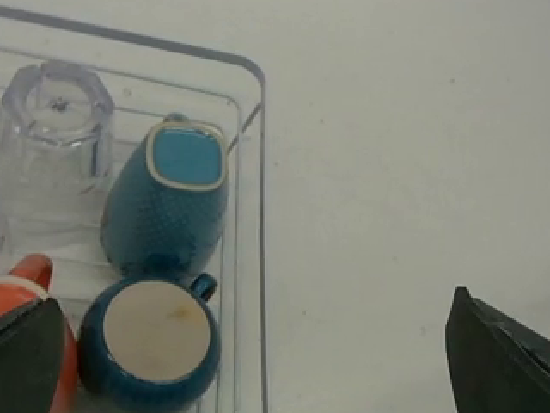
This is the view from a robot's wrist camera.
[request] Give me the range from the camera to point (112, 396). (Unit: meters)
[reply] 0.367
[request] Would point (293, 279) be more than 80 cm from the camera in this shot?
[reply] Nope.
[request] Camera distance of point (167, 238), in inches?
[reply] 16.5
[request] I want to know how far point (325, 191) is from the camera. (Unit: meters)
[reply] 0.579
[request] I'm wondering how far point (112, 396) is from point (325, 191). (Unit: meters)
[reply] 0.276
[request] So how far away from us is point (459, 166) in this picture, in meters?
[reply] 0.645
